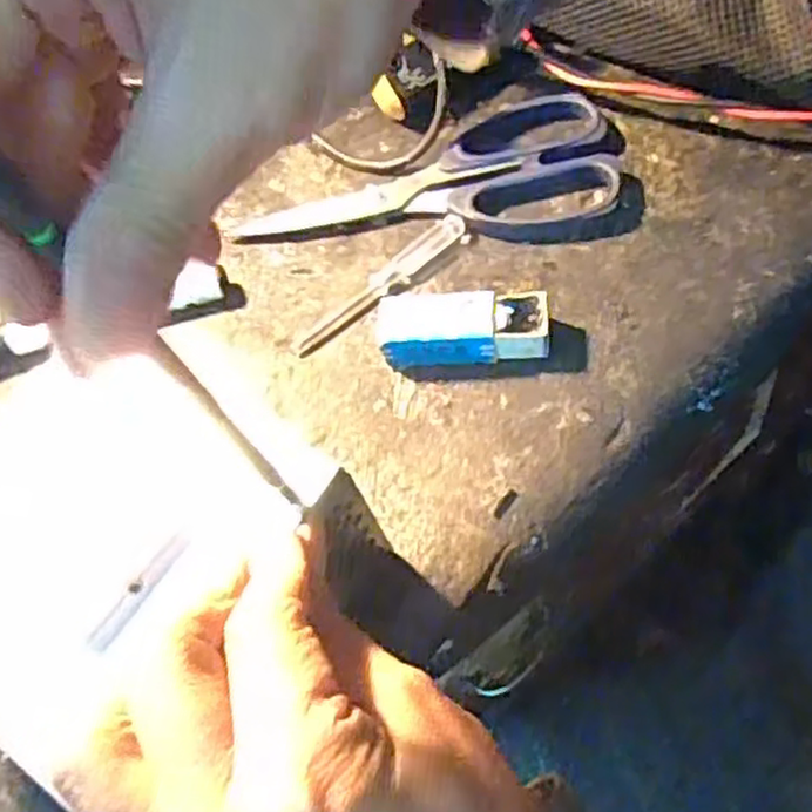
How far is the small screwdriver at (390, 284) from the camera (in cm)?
38.1
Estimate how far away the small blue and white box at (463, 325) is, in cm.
35.5
